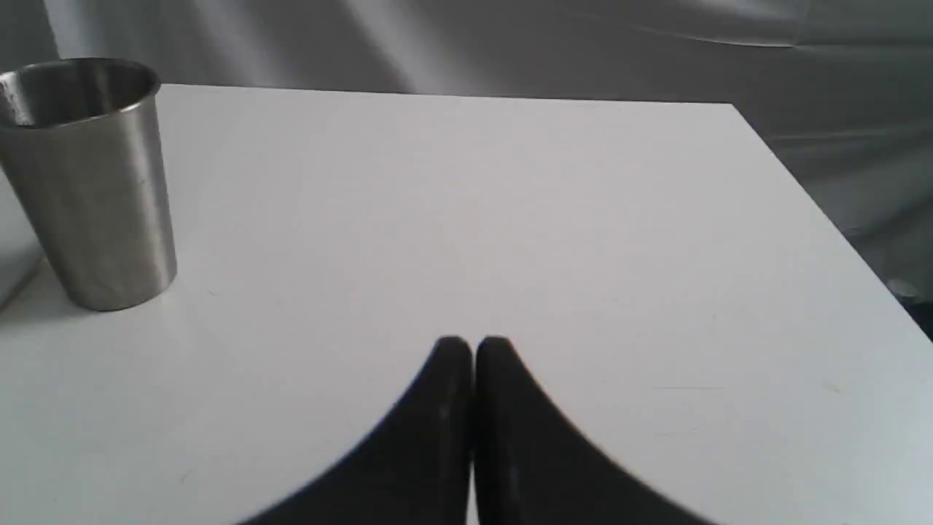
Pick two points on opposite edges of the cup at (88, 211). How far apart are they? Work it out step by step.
True span ≈ 13.6 cm
Opposite edges: (74, 59), (97, 310)
Apparent span = √((97 − 74)² + (310 − 59)²) = 252 px
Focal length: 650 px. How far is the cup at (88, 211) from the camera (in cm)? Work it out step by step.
Distance = focal length × true span / apparent span = 650 × 13.6 / 252 = 35.1 cm
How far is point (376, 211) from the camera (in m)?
0.480
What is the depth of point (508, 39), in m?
0.800
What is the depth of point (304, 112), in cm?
61.3
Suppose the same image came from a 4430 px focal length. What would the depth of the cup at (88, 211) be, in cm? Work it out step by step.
Distance = focal length × true span / apparent span = 4430 × 13.6 / 252 = 239.1 cm
